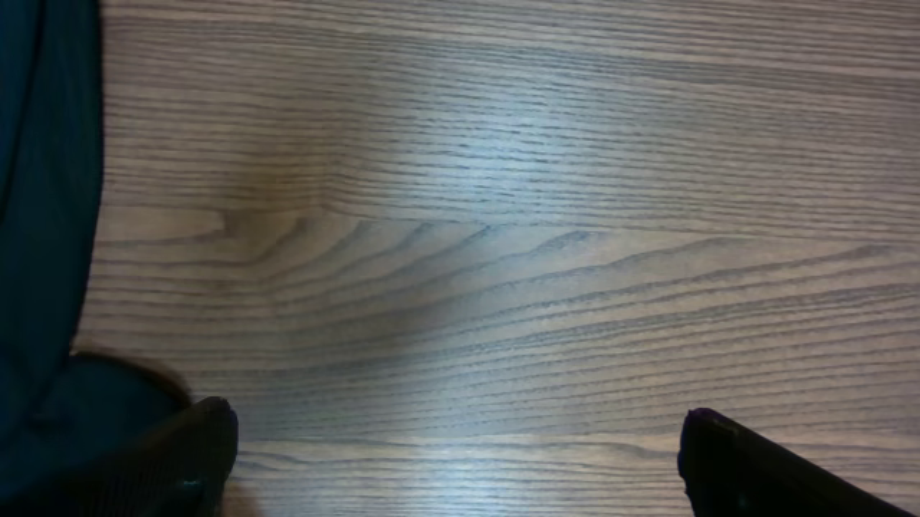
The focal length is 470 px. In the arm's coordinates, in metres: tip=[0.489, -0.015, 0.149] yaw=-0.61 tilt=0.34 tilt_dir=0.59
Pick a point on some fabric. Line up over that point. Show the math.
Fabric: at (81, 404)
Where the gripper would land: (422, 283)
Error right in the image ≈ -0.167 m
Error up in the image ≈ -0.057 m
Image right, in the arm's axes = (cos(yaw), sin(yaw)) = (cos(-0.61), sin(-0.61)) = (0.820, -0.573)
Image up, in the arm's axes = (-sin(yaw), cos(yaw)) = (0.573, 0.820)
Move = error right · image right + error up · image up = -0.167 · (0.820, -0.573) + (-0.057) · (0.573, 0.820) = (-0.170, 0.049) m
Target = tip + move = (0.489, -0.015) + (-0.170, 0.049) = (0.319, 0.034) m
Length of the move = √((-0.170)² + 0.049²) = 0.177 m
Lined up before the move (within 0.02 m)? 0.177 ≥ 0.02, so no
